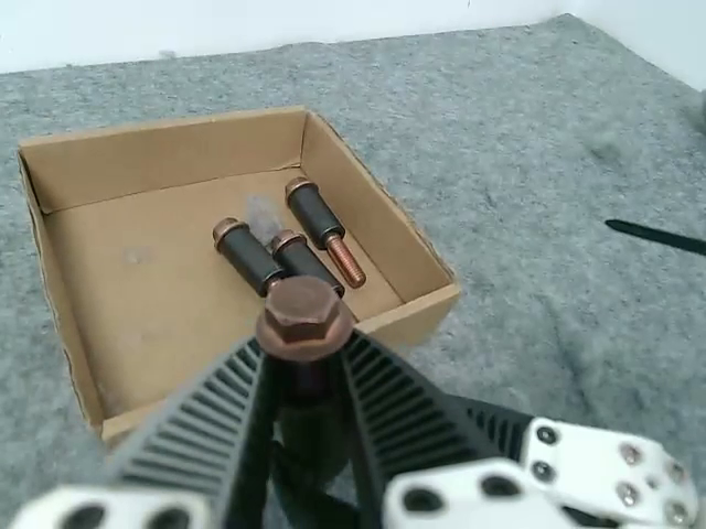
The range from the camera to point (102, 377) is 199 mm.
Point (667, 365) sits 254 mm from the camera.
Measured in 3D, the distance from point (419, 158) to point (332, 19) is 189 mm.
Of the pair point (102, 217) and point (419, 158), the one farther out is point (419, 158).
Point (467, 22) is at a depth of 539 mm.
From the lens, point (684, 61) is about 546 mm away.
